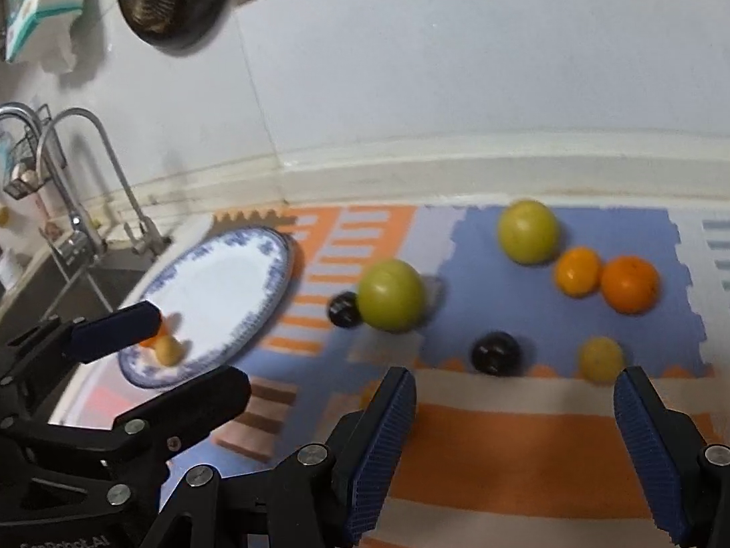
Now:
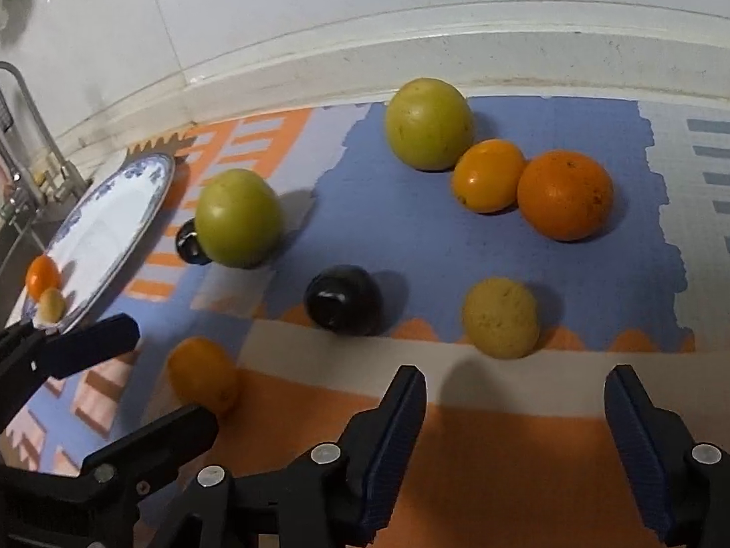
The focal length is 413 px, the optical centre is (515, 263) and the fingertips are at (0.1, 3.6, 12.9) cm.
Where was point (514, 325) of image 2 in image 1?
[613, 366]
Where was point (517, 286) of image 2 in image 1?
[614, 343]
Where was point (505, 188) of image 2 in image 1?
[592, 281]
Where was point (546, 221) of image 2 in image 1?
[620, 303]
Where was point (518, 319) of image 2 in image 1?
[615, 362]
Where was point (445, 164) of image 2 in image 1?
[540, 261]
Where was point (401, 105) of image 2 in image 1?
[512, 219]
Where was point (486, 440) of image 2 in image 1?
[595, 432]
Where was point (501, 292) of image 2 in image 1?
[605, 347]
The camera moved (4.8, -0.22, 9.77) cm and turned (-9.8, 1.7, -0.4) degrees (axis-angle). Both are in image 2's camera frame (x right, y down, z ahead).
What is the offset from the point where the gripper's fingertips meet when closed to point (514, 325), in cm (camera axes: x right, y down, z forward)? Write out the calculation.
Same point in image 1: (613, 366)
Lens distortion: too large to triangulate
Estimated depth ≈ 13.4 cm
Right of the camera = (x - centre x) * depth / focal length = (514 - 515) * 13.4 / 413 = 0.0 cm
Down from the camera = (y - centre y) * depth / focal length = (325 - 263) * 13.4 / 413 = 2.0 cm
From the fingertips = (right, down, depth) - fingertips = (0.0, 2.0, 13.4) - (0.1, 3.6, 12.9) = (-0.1, -1.6, 0.5) cm
Between the fingers? maybe
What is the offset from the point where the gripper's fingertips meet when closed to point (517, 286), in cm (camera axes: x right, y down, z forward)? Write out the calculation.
Same point in image 1: (614, 343)
Lens distortion: small
Corrected for the turn = (614, 343) rotated by (9.8, -1.7, 0.4) degrees = (599, 272)
Disparity in x = 599 - 517 = 82 px
Pixels from centre = 599 - 515 = 84 px
Depth = (focal length * move right - pixels from centre * move ahead) / disparity = (413 * 4.8 - 84 * 9.77) / 82 = (1982.4 - 820.68) / 82 = 1161.72 / 82 = 14.2 cm
Right of the camera = (x - centre x) * depth / focal length = (517 - 515) * 14.2 / 413 = 0.1 cm
Down from the camera = (y - centre y) * depth / focal length = (286 - 263) * 14.2 / 413 = 0.8 cm
From the fingertips = (right, down, depth) - fingertips = (0.1, 0.8, 14.2) - (0.1, 3.6, 12.9) = (0.0, -2.8, 1.3) cm
Between the fingers? no
